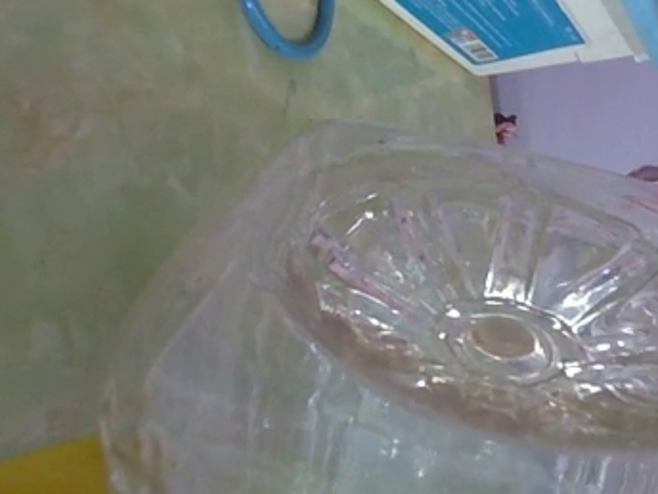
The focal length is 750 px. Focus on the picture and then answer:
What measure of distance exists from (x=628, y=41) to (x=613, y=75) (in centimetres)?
18.0

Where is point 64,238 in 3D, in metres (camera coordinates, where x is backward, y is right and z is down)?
(-0.279, -0.092, -0.004)

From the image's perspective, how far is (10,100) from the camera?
0.871ft

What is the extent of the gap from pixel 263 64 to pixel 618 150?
463 millimetres

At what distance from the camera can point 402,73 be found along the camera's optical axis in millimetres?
549

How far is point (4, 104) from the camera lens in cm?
26.3

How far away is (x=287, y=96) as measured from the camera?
0.412 metres

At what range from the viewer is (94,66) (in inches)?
11.75

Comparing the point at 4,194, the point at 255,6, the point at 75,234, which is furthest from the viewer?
the point at 255,6

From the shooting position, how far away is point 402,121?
1.764 ft

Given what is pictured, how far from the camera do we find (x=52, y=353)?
27.0 cm

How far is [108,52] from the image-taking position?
305mm

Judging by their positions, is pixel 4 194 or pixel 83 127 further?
pixel 83 127

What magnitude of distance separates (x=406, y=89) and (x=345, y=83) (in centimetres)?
9.6

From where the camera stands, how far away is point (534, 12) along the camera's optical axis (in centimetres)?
52.0

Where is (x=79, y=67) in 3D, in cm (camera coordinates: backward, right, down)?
(-29.2, -9.3, -6.8)

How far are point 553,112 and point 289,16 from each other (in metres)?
0.425

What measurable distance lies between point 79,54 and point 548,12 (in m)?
0.352

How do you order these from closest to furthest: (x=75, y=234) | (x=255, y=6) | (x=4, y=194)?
(x=4, y=194) → (x=75, y=234) → (x=255, y=6)

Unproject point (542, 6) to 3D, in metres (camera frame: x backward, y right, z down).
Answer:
(-0.508, 0.151, -0.171)

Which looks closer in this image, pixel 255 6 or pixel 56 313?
pixel 56 313

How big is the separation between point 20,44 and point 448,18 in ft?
1.141
